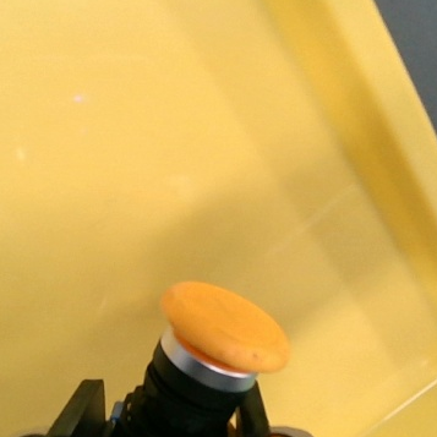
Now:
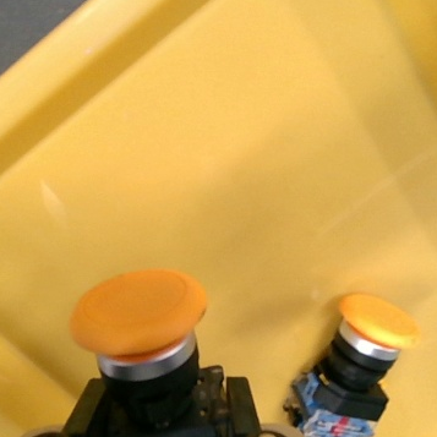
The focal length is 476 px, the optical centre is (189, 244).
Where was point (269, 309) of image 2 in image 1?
[108, 280]
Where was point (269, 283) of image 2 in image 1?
[105, 248]
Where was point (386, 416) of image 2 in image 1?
hidden
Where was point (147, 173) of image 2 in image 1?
out of view
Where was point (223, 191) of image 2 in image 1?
[37, 133]
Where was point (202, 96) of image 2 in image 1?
[0, 14]
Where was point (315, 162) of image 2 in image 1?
[146, 102]
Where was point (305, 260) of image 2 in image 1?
[145, 221]
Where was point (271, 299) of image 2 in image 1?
[108, 268]
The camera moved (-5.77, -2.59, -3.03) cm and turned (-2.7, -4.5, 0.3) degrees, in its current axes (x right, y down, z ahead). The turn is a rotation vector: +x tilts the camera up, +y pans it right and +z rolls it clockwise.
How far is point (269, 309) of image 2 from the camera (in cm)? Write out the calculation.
Match in image 1: (108, 280)
Lens distortion: small
Corrected for the turn = (108, 280) rotated by (2.7, 4.5, -0.3) degrees = (146, 258)
Disparity in x = 146 − 269 = -123 px
Pixels from centre = 146 − 189 = -43 px
Depth = (focal length × move right − pixels from centre × move ahead) ÷ disparity = (476 × (-5.77) − (-43) × (-3.03)) ÷ (-123) = (-2746.52 − 130.29) ÷ (-123) = -2876.81 ÷ (-123) = 23.4 cm
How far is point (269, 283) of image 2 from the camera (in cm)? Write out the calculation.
Match in image 1: (105, 248)
Lens distortion: small
Corrected for the turn = (105, 248) rotated by (2.7, 4.5, -0.3) degrees = (143, 226)
Disparity in x = 143 − 269 = -126 px
Pixels from centre = 143 − 189 = -46 px
Depth = (focal length × move right − pixels from centre × move ahead) ÷ disparity = (476 × (-5.77) − (-46) × (-3.03)) ÷ (-126) = (-2746.52 − 139.38) ÷ (-126) = -2885.9 ÷ (-126) = 22.9 cm
